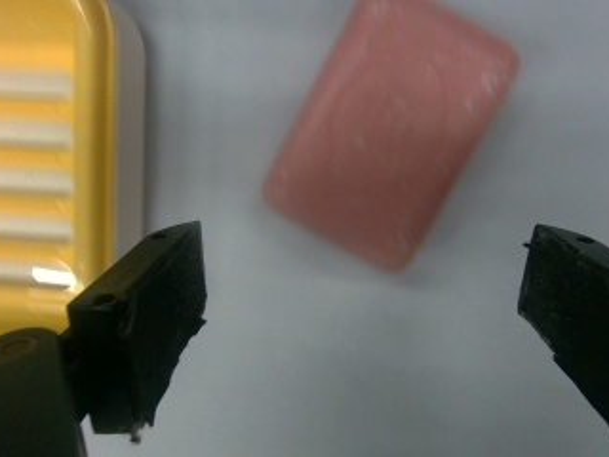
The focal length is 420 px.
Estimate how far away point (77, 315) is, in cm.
6.4
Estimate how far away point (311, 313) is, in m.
0.16
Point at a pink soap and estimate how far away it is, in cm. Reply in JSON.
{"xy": [392, 128], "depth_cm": 12.0}
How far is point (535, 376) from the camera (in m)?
0.16
